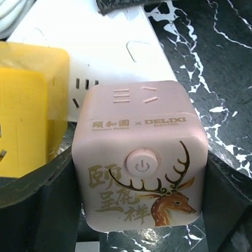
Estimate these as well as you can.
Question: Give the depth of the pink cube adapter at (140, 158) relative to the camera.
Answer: 109 millimetres

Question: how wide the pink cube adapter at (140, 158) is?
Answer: 55 millimetres

